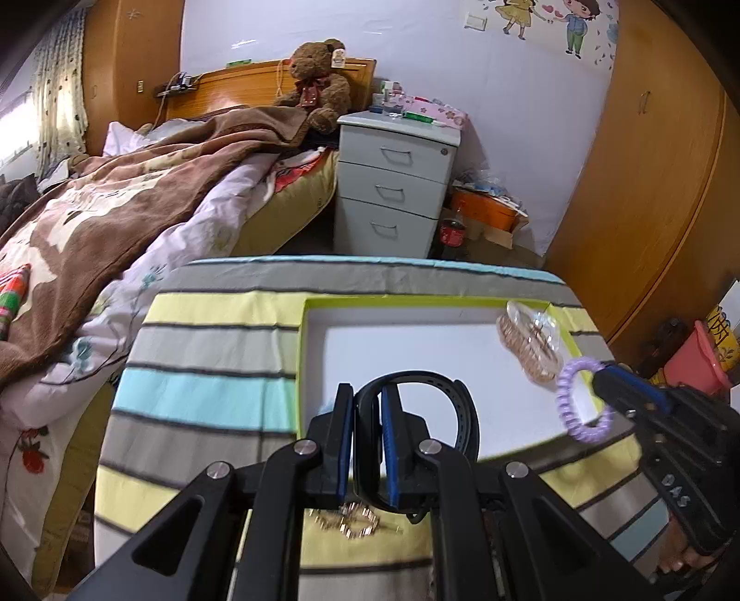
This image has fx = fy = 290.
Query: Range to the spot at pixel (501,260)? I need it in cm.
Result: about 116.6 cm
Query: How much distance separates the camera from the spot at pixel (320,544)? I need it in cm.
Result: about 14.1 cm
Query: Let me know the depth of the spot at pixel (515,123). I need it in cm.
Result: about 92.8 cm
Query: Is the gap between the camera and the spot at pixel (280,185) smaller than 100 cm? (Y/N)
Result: Y
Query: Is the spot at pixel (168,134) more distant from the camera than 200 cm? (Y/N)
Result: N
